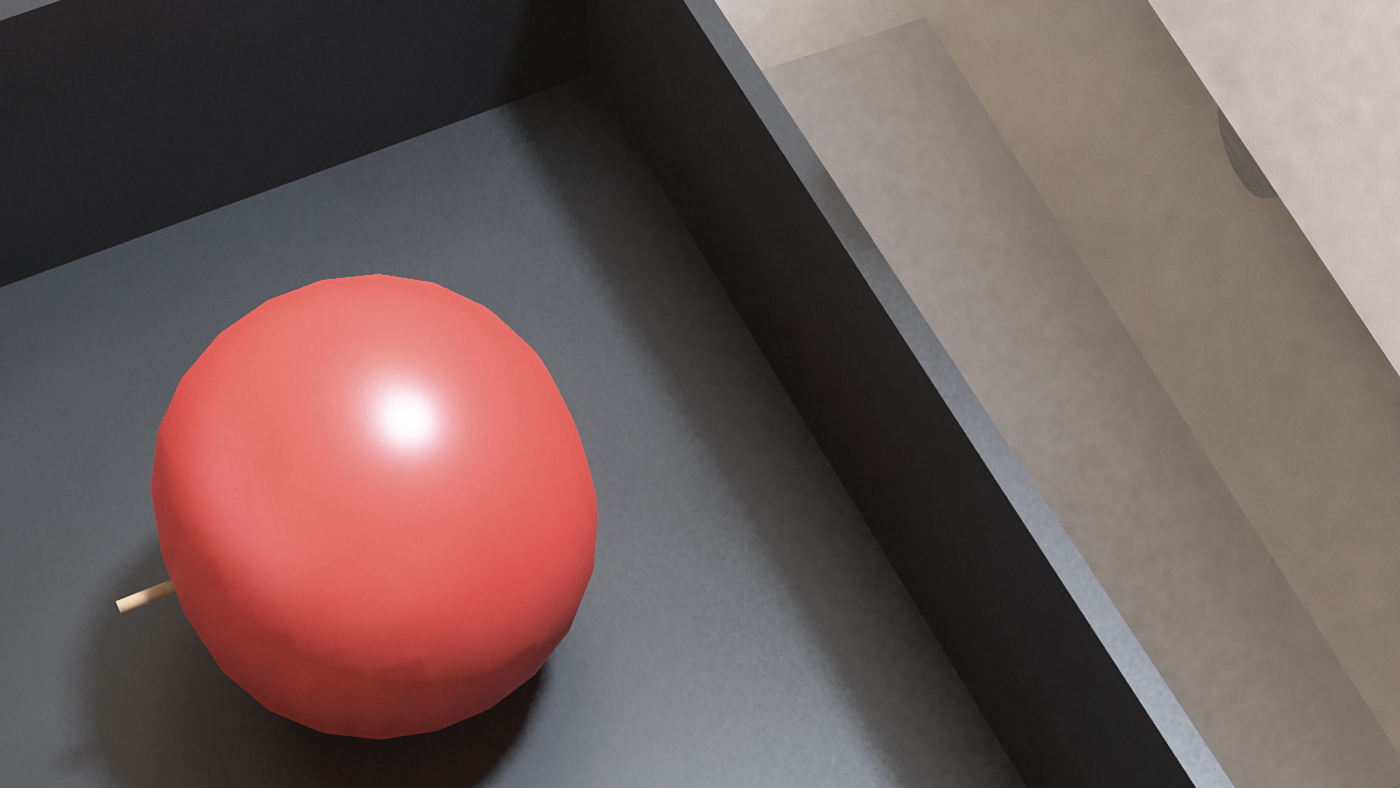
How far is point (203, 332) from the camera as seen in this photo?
0.546 metres

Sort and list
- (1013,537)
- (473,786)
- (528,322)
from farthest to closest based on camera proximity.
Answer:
(528,322) → (473,786) → (1013,537)

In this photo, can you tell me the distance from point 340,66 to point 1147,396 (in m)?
0.180

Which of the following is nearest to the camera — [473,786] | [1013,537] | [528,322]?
[1013,537]

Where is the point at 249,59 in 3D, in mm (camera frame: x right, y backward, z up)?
(-92, -536, 68)

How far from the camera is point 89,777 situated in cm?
48.6

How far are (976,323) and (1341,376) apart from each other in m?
0.075

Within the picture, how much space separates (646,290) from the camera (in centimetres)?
54.9

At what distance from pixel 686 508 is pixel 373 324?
3.77 inches

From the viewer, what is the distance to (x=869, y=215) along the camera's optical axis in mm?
562

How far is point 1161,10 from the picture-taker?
438 millimetres

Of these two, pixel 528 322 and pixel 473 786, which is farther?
pixel 528 322

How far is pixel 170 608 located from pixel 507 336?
9.8 cm

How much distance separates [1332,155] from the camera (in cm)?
39.4

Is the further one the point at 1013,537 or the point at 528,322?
the point at 528,322

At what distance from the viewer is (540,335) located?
21.37 inches

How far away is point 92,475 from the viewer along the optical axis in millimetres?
525

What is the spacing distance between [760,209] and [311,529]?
119 mm

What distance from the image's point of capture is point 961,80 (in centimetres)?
58.4

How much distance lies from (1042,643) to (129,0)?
0.709 feet

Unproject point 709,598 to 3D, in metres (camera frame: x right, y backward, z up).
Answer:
(0.002, -0.505, -0.039)

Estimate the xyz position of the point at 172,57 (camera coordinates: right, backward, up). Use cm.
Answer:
(-10.5, -52.6, 6.7)

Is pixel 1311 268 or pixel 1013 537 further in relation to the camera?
pixel 1311 268
